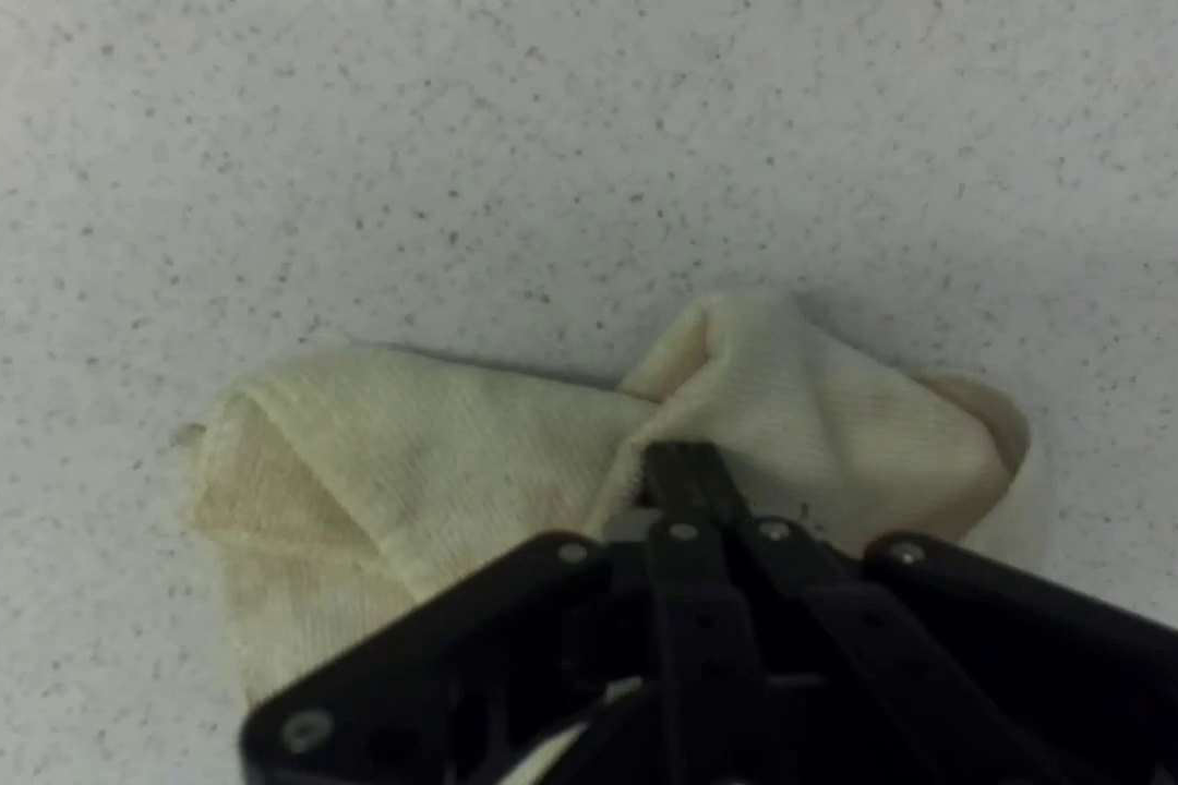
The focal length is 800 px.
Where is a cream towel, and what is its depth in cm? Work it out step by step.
Position in the image: (393, 461)
Endpoints: (213, 539), (1012, 406)
Size in pixels = √((1012 - 213)² + (539 - 406)²) = 810 px
Physical size ≈ 18.3 cm
Distance = focal length · physical size / size in pixels = 800 · 18.3 / 810 = 18.1 cm
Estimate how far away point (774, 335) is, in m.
0.17
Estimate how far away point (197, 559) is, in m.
0.18
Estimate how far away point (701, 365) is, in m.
0.18
